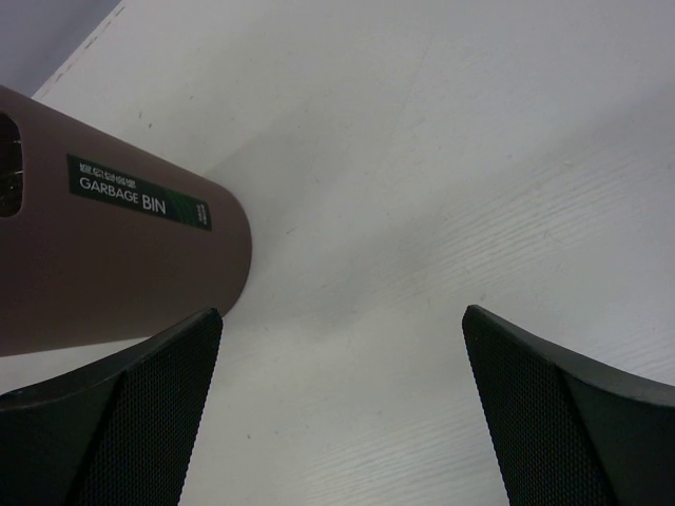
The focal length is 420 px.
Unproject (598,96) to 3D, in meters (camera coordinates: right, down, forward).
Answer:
(0.172, -0.111, 0.280)

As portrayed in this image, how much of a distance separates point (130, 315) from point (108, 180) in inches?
3.81

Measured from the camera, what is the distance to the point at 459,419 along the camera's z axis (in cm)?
30.1

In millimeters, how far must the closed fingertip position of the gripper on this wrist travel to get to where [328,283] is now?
212

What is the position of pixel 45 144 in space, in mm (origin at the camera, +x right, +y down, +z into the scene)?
(-172, -66, 235)

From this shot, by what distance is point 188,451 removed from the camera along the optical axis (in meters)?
0.120

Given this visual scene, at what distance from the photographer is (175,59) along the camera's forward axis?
19.09 inches

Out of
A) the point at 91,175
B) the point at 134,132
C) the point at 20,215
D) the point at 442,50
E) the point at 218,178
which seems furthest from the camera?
the point at 134,132

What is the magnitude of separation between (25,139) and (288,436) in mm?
291

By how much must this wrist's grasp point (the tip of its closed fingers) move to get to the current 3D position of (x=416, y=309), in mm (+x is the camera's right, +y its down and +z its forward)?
(56, 21, 174)

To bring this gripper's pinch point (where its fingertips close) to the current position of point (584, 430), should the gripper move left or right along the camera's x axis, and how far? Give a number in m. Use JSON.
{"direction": "right", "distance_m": 0.044}

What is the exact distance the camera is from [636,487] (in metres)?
0.064

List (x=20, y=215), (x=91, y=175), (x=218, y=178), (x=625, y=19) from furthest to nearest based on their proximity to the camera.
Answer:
(x=218, y=178) > (x=625, y=19) > (x=91, y=175) > (x=20, y=215)

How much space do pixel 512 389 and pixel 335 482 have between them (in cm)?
28.3

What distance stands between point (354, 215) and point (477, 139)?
0.114 meters

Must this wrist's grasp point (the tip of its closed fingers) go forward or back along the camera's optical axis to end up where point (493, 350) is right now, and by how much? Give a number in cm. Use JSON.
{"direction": "back", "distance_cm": 3.1}

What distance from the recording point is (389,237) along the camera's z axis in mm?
340

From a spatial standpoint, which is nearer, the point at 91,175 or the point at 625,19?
the point at 91,175

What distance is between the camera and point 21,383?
56.8 cm

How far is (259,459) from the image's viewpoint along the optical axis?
1.234ft

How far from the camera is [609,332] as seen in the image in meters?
0.264

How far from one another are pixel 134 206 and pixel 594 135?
316mm

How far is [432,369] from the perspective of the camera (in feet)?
1.028

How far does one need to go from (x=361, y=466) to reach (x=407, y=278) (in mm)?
155

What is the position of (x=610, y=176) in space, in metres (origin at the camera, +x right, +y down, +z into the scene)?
(0.175, -0.055, 0.272)

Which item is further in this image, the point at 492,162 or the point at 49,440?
the point at 492,162

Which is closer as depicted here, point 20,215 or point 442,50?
point 20,215
